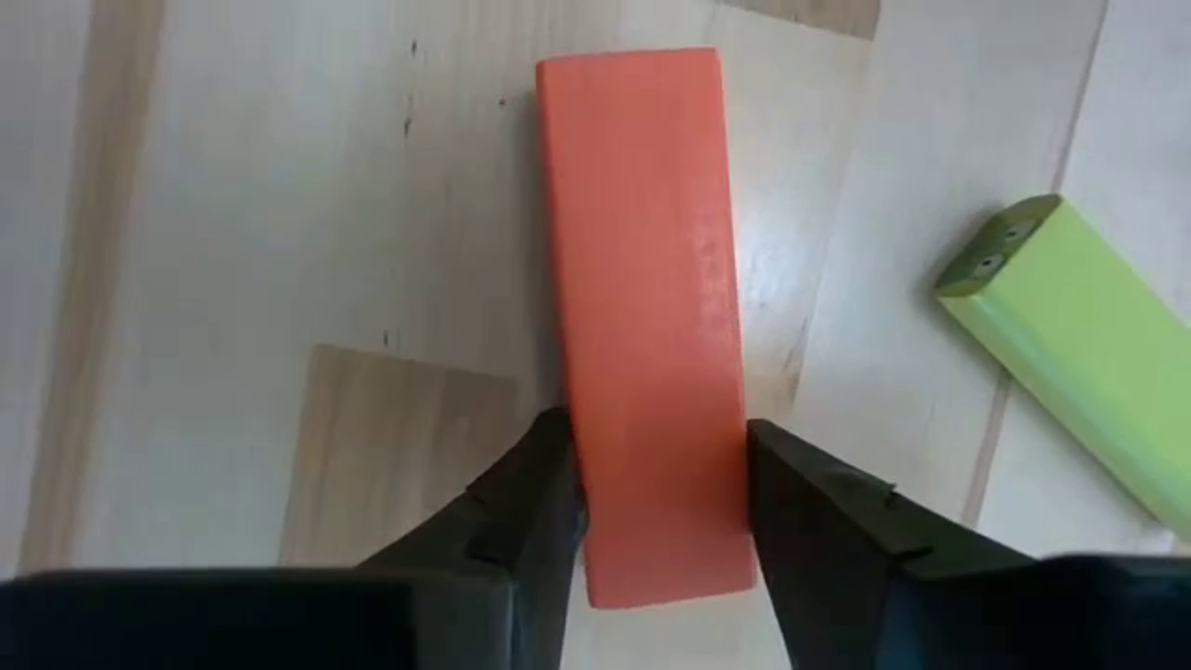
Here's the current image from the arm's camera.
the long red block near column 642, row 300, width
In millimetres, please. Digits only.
27

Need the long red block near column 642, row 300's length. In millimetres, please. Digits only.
86

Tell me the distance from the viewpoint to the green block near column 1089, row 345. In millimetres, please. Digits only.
103

